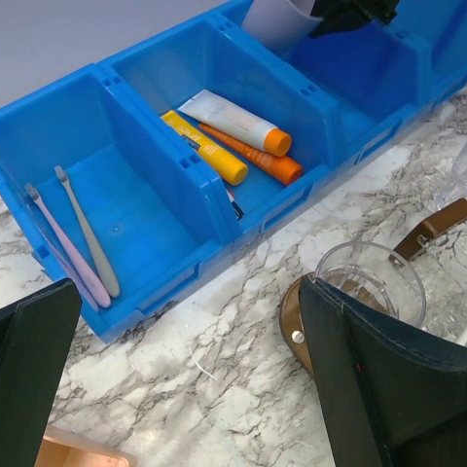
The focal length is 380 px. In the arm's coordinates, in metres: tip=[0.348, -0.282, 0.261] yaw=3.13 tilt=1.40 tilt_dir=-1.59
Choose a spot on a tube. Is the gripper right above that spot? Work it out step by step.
Tube: at (206, 107)
Spot straight below the gripper: (197, 388)
Offset right in the picture ≈ 0.013 m
Offset up in the picture ≈ 0.337 m
Picture right, in the arm's axes = (cos(yaw), sin(yaw)) = (cos(3.13), sin(3.13)) = (-1.000, 0.012)
Picture up, in the arm's axes = (-sin(yaw), cos(yaw)) = (-0.012, -1.000)
Move = offset right × picture right + offset up × picture up = 0.013 × (-1.000, 0.012) + 0.337 × (-0.012, -1.000) = (-0.017, -0.337) m
Target = tip + move = (0.348, -0.282) + (-0.017, -0.337) = (0.331, -0.619) m
Length of the move = √((-0.017)² + (-0.337)²) = 0.337 m
Lined up (within 0.02 m)? 0.337 ≥ 0.02, so no
